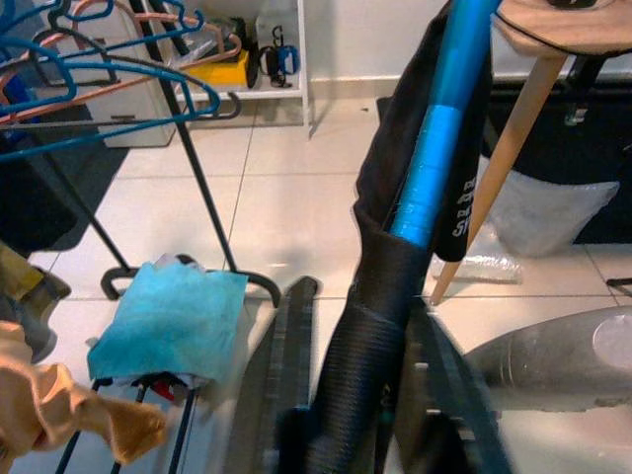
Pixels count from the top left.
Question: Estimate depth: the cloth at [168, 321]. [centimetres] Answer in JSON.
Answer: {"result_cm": 81.4}

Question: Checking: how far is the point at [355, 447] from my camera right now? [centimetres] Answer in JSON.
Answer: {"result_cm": 7.7}

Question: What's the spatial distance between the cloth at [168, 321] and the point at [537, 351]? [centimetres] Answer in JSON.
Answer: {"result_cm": 67.0}

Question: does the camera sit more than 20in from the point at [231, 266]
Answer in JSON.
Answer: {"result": true}

